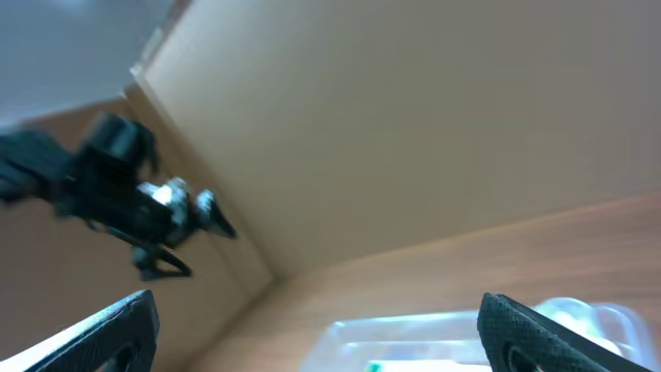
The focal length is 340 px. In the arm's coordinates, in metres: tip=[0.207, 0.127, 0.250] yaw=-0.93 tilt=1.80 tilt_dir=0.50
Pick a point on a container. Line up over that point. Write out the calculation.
Container: pixel (430, 336)
Going straight down, the gripper lands: below the image
Offset right in the image ≈ 0.009 m
Offset up in the image ≈ 0.254 m
Image right, in the arm's axes = (cos(yaw), sin(yaw)) = (cos(-0.93), sin(-0.93)) = (0.598, -0.802)
Image up, in the arm's axes = (-sin(yaw), cos(yaw)) = (0.802, 0.598)
Move = offset right × image right + offset up × image up = 0.009 × (0.598, -0.802) + 0.254 × (0.802, 0.598) = (0.209, 0.145) m
Goal = tip + move = (0.207, 0.127) + (0.209, 0.145) = (0.416, 0.272) m
Distance to move = √(0.209² + 0.145²) = 0.254 m
Already lined up (within 0.02 m)? 0.254 ≥ 0.02, so no
